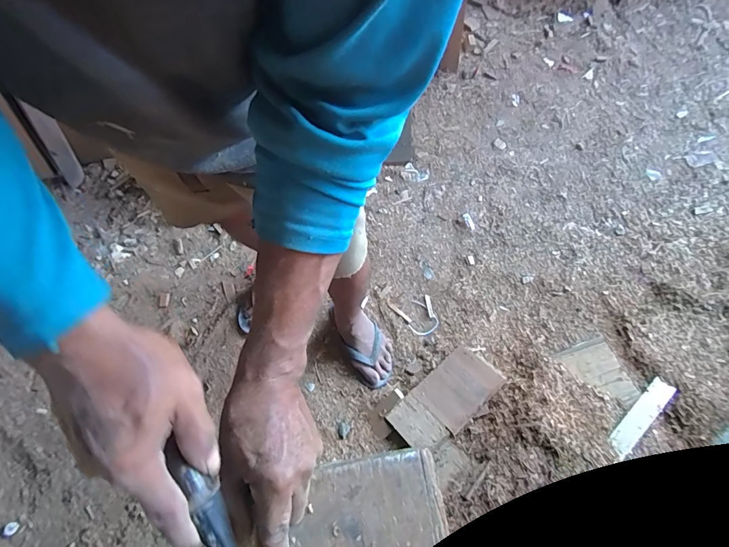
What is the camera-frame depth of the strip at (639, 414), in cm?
89.6
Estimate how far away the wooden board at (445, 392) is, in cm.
95.1
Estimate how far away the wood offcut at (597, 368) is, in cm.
95.9
